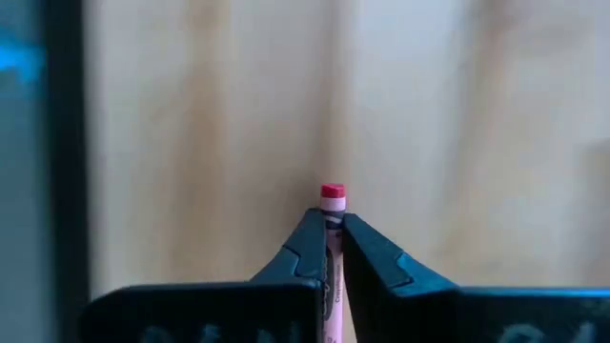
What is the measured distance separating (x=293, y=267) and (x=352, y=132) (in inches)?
2.42

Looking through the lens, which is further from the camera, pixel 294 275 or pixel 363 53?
pixel 363 53

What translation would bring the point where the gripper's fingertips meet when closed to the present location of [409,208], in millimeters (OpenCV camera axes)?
(26, -5, 6)

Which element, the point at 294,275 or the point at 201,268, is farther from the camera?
the point at 201,268

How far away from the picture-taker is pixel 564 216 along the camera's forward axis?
0.365ft

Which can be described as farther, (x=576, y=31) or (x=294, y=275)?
(x=576, y=31)

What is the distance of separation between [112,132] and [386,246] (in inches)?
4.32

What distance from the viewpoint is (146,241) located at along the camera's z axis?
0.123 meters

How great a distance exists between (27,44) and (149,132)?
0.058 meters

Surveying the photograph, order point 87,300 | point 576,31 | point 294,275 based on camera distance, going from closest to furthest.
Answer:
point 294,275 → point 576,31 → point 87,300

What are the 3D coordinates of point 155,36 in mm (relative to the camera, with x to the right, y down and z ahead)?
(-57, -50, 114)

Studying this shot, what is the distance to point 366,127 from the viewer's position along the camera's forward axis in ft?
0.370

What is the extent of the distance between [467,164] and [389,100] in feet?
0.120

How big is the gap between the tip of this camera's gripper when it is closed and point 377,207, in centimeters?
1.7

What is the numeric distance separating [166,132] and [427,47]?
0.101 metres

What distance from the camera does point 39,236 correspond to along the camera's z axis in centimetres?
12.5

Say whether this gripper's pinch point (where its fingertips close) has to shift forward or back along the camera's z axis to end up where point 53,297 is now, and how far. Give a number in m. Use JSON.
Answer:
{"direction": "forward", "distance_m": 0.018}

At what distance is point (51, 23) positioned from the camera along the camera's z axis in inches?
4.56

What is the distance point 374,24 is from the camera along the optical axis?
0.357 ft

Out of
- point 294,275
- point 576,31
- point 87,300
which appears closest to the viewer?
point 294,275

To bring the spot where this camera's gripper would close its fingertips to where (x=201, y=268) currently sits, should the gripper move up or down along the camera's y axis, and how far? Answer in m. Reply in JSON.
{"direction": "down", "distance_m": 0.020}

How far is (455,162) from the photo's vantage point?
0.112m

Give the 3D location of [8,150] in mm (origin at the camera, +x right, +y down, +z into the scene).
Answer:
(-120, -8, 122)

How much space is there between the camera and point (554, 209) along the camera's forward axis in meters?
0.111

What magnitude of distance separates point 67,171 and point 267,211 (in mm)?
82

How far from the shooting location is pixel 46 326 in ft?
0.425

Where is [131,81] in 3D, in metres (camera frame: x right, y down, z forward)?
(-0.068, -0.034, 0.117)
